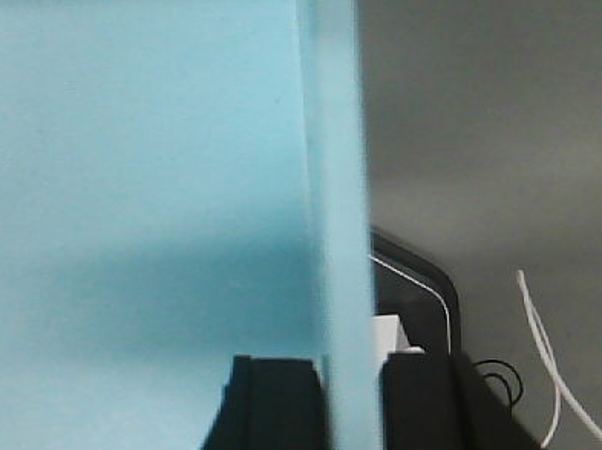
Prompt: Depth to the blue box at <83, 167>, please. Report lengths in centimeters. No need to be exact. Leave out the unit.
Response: 17

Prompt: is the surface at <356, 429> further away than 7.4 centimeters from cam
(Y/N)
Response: Y

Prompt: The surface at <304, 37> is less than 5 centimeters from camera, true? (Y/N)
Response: N

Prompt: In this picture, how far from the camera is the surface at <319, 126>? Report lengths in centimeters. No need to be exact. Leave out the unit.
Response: 11

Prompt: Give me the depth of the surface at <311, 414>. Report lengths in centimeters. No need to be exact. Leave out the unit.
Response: 10

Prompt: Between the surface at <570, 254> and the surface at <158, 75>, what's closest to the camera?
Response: surface at <158, 75>

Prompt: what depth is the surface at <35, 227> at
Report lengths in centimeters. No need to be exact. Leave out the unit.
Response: 17

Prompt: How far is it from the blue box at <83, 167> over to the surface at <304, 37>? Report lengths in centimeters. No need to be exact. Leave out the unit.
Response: 7

